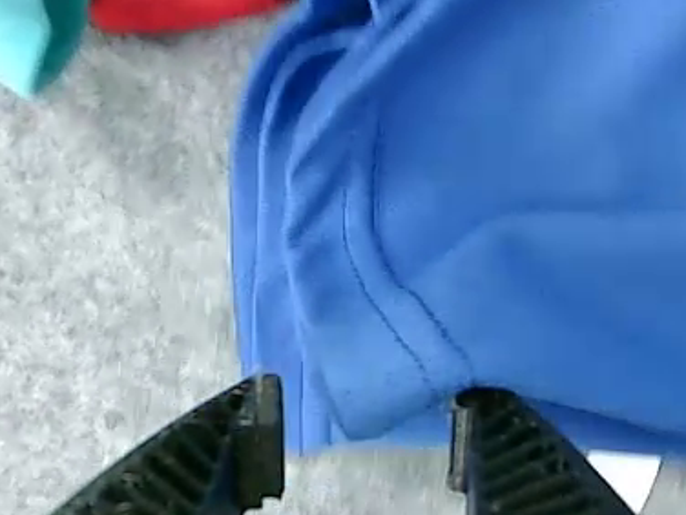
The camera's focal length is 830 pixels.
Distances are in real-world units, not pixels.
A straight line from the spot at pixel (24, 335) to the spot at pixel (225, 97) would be 0.069 m long.
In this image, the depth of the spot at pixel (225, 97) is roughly 0.169 m.
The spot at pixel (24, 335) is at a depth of 0.181 m.
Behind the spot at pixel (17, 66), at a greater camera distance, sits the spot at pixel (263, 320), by 0.044 m.
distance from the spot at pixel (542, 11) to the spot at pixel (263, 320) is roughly 0.080 m
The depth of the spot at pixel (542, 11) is 0.149 m.
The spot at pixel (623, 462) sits 0.176 m from the camera.
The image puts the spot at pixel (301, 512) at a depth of 0.183 m.
